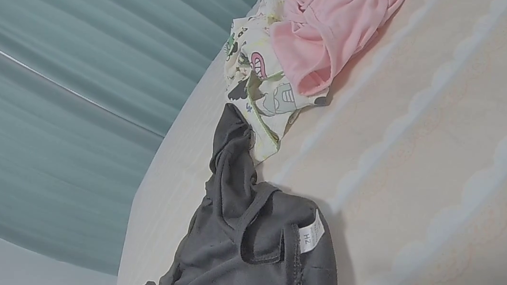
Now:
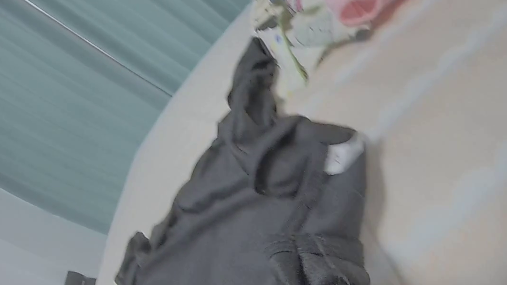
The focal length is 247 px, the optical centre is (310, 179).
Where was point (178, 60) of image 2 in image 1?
[165, 101]
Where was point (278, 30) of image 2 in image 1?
[248, 99]
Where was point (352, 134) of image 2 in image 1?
[315, 214]
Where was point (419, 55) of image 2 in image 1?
[369, 126]
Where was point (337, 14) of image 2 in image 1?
[296, 87]
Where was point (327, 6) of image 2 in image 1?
[287, 78]
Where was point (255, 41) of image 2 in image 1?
[229, 107]
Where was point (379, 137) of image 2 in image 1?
[339, 208]
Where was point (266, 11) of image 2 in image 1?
[238, 69]
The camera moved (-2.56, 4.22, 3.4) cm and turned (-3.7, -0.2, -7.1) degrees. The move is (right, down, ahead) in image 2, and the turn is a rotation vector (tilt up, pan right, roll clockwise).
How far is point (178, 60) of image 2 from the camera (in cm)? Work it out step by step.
Match in image 1: (165, 101)
Lens distortion: too large to triangulate
Depth by eye ≈ 131.6 cm
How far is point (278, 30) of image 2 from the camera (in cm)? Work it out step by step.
Match in image 1: (248, 99)
Lens distortion: too large to triangulate
Depth by eye ≈ 25.1 cm
